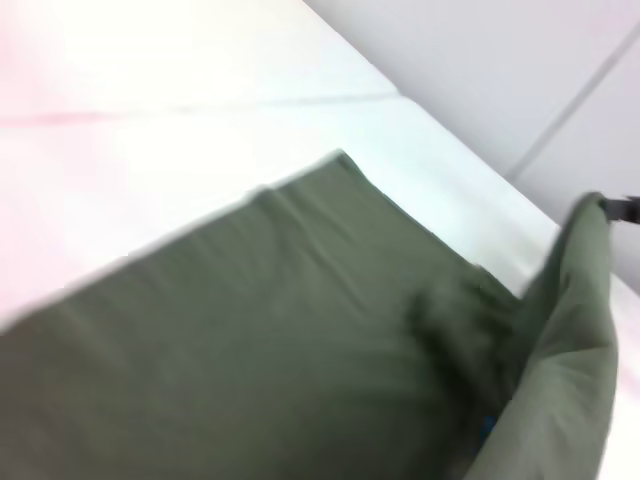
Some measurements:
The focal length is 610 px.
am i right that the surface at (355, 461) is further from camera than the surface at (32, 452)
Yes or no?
Yes
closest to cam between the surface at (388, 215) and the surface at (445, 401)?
surface at (445, 401)
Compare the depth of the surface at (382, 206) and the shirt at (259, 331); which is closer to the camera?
shirt at (259, 331)
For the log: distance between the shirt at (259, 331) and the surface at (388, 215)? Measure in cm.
25.5
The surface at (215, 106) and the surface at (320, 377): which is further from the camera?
surface at (215, 106)
